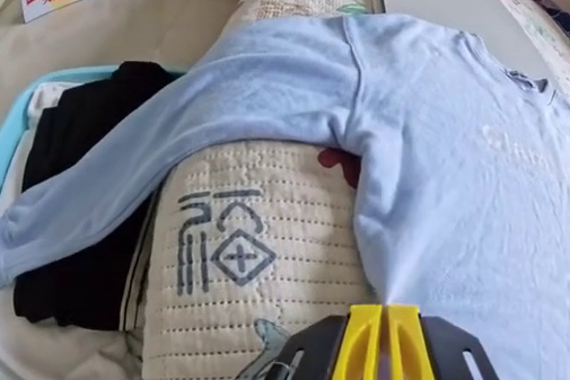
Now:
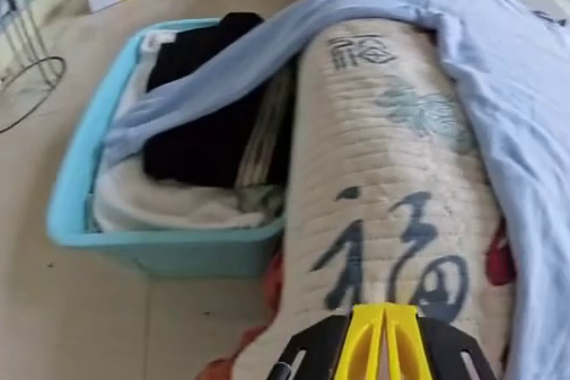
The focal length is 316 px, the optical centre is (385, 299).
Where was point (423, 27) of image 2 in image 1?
[341, 150]
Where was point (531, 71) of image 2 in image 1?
[496, 219]
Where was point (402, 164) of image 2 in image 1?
out of view
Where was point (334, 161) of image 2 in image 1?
out of view
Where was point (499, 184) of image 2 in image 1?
out of view
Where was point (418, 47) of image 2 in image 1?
[320, 209]
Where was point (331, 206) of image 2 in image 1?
out of view
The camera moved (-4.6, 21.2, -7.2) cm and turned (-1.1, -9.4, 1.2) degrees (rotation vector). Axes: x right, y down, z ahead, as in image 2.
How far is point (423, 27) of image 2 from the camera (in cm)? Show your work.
Match in image 1: (341, 150)
Lens distortion: too large to triangulate
Depth by eye ≈ 29.6 cm
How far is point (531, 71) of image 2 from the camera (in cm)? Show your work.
Match in image 1: (496, 219)
Lens distortion: too large to triangulate
Depth by eye ≈ 31.4 cm
